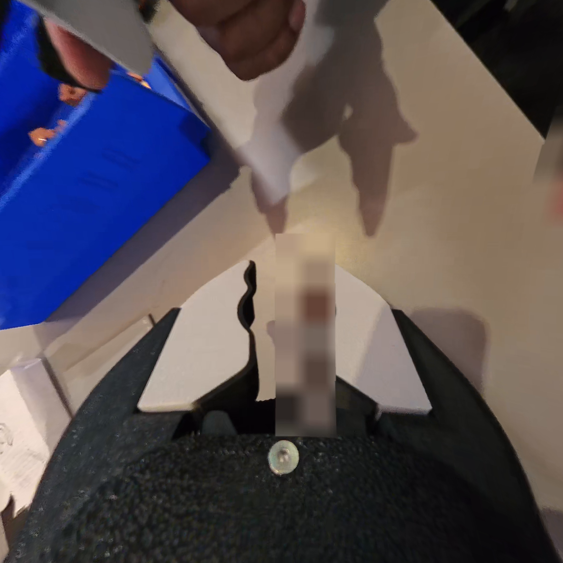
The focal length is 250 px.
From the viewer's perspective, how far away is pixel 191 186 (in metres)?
0.236

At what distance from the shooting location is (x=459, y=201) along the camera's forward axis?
6.63 inches

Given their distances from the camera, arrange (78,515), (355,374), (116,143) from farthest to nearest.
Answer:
(116,143)
(355,374)
(78,515)

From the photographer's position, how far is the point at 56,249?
21.1 centimetres

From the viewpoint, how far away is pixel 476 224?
0.165m

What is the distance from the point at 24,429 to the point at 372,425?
33.7cm

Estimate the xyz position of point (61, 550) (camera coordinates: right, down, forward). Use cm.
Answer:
(-3.3, 4.0, 3.9)

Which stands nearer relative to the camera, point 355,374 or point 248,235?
point 355,374

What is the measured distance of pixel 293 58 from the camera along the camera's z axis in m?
0.210

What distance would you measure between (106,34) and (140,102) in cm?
5.7

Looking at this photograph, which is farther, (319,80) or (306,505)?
(319,80)

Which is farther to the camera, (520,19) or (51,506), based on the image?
(520,19)

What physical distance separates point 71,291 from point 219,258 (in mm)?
175

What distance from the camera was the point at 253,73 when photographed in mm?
148

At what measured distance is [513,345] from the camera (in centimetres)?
15.5

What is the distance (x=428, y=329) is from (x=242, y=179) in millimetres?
186

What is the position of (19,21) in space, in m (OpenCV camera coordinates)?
(-0.232, -0.231, 0.234)

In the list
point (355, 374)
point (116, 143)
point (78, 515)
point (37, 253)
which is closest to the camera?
point (78, 515)

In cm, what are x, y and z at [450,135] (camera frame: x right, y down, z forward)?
(11.6, -10.0, 17.2)

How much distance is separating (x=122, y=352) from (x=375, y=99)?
310 millimetres

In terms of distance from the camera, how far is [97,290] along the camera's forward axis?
26.4 centimetres

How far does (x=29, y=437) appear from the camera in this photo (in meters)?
0.243

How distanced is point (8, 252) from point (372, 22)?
315 mm
